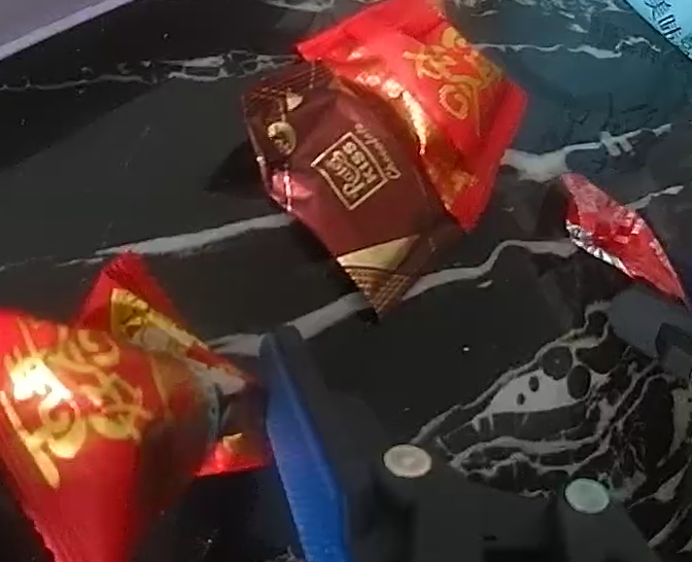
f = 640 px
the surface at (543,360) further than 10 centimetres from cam Yes
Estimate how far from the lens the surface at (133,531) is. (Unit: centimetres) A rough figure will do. 8
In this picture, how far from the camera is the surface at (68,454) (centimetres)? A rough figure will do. 8
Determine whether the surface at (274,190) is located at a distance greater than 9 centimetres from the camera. Yes
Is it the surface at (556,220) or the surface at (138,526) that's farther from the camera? surface at (556,220)
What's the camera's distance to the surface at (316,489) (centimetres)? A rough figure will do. 9
